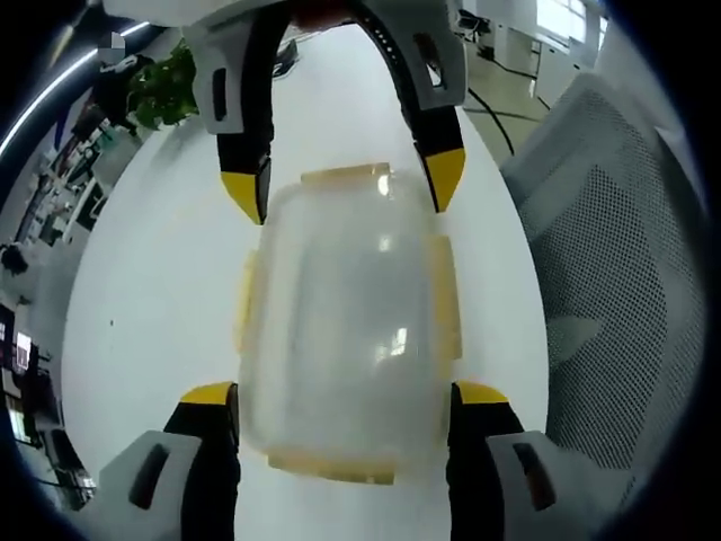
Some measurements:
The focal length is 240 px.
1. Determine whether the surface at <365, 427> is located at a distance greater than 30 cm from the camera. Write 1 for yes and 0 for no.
0
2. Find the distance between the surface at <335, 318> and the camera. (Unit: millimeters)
180 mm, roughly.
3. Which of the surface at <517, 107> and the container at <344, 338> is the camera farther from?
My answer is the surface at <517, 107>.
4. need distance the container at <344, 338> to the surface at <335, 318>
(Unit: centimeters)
Best guess: 1.7 cm.
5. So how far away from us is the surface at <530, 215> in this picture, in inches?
Close to 8.1 in.
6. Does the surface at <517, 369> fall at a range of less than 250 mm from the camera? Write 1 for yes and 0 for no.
1
